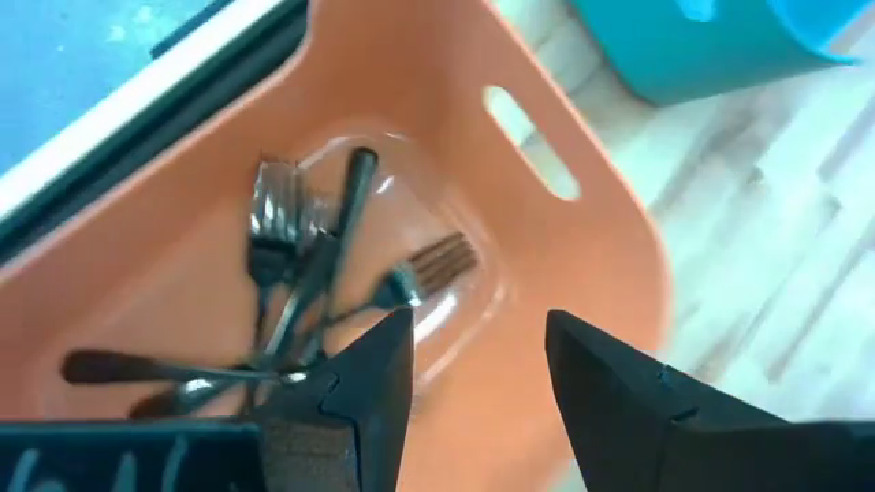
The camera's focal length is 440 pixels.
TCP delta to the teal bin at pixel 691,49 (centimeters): right: 12.9, then up: 7.7, then forward: 17.3
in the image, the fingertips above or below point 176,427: above
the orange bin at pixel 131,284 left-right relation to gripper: left
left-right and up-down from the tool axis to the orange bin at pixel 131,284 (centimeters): left: 16.8, then down: 3.7
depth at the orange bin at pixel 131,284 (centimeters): 22.4
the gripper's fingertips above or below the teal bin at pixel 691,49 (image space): below
